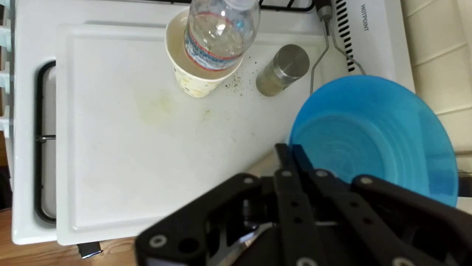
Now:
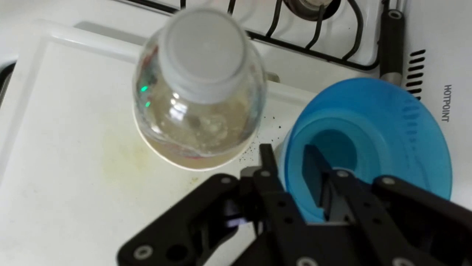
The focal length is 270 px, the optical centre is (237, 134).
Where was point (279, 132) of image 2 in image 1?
[256, 66]
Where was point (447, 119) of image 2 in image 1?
[367, 28]
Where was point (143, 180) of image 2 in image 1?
[172, 120]
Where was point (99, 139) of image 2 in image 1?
[132, 99]
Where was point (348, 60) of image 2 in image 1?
[291, 6]
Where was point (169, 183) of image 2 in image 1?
[191, 117]
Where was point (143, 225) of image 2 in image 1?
[181, 150]
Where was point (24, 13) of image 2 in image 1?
[40, 25]
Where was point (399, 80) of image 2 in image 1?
[330, 11]
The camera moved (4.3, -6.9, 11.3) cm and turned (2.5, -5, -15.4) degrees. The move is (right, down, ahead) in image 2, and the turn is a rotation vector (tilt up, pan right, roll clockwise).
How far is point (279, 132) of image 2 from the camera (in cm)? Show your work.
Same point in image 1: (256, 66)
Lens distortion: small
With the camera's turn undone = (256, 66) rotated by (-2.5, 5, 15.4) degrees = (295, 88)
Parallax in y = 88 - 132 = -44 px
Pixels from centre = 88 - 134 = -46 px
Depth = (focal length · move down - pixels from centre · move ahead) / parallax = (270 · (-6.9) - (-46) · 11.3) / (-44) = (-1863 - (-519.8)) / (-44) = -1343.2 / (-44) = 30.5 cm
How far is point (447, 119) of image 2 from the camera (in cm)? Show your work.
Same point in image 1: (367, 28)
Lens distortion: small
With the camera's turn undone = (367, 28) rotated by (-2.5, 5, 15.4) degrees = (418, 79)
Parallax in y = 79 - 119 = -40 px
Pixels from centre = 79 - 134 = -55 px
Depth = (focal length · move down - pixels from centre · move ahead) / parallax = (270 · (-6.9) - (-55) · 11.3) / (-40) = (-1863 - (-621.5)) / (-40) = -1241.5 / (-40) = 31.0 cm
